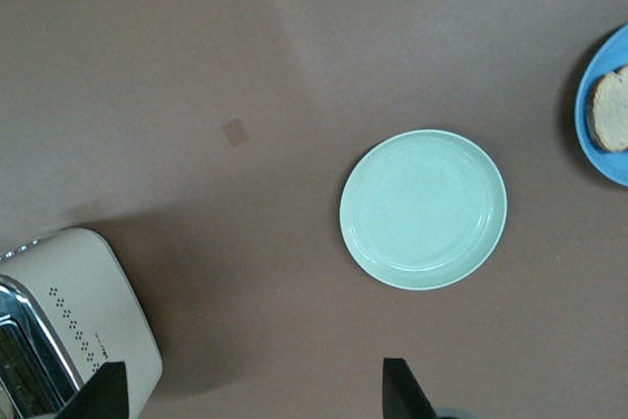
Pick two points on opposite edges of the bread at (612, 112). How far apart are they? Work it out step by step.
Physical size ≈ 8.7 cm
Edge pixels: (612, 72), (612, 150)
Size in the image = 150 - 72 = 78 px
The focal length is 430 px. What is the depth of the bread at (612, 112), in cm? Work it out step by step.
Depth = focal length * physical size / size in the image = 430 * 8.7 / 78 = 48.0 cm
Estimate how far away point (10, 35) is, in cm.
52.3
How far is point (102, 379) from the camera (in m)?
0.133
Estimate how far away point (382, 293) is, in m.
0.572
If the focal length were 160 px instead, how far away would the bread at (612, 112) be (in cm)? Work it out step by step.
Depth = focal length * physical size / size in the image = 160 * 8.7 / 78 = 17.8 cm
